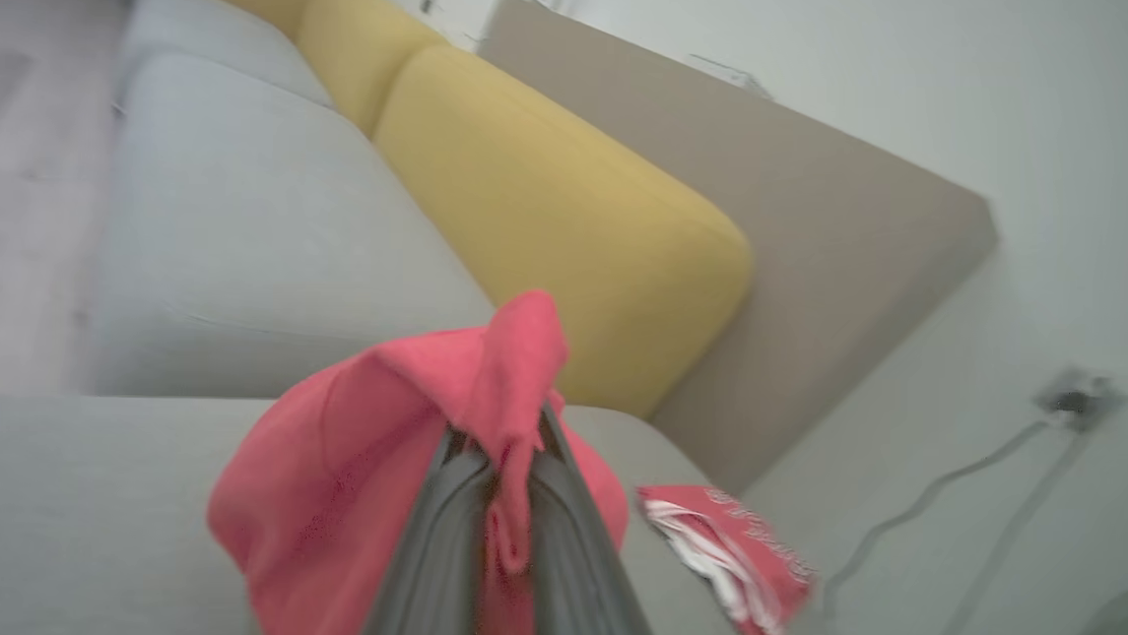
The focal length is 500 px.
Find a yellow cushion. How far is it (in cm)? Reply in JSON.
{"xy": [566, 218], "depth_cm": 87.6}
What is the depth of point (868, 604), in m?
0.968
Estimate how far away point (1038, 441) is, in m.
0.802
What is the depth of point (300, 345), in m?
0.588
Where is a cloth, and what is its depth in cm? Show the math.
Location: (719, 536)
Edges: (661, 485), (792, 616)
Apparent size = sqrt((792 - 661)^2 + (616 - 485)^2) = 185 px
Physical size ≈ 19.7 cm
Distance from the camera = focal length * physical size / apparent size = 500 * 19.7 / 185 = 53.2 cm
